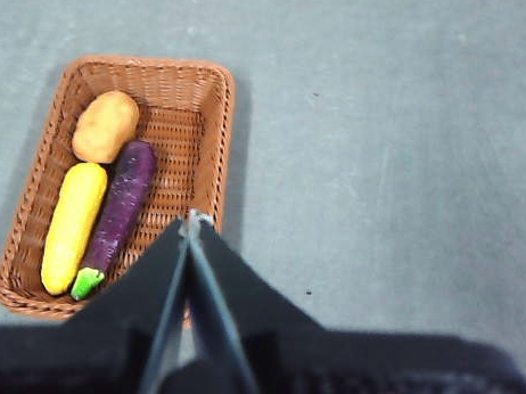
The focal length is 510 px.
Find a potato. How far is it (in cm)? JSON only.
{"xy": [108, 122], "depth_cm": 54.0}
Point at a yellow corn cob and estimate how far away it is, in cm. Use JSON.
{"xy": [85, 181], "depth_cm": 51.1}
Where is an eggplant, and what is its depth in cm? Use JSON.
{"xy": [136, 162], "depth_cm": 52.6}
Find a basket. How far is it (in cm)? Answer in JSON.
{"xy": [183, 97], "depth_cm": 60.1}
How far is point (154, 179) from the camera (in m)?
0.56
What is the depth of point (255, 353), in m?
0.07
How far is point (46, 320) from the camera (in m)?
0.47
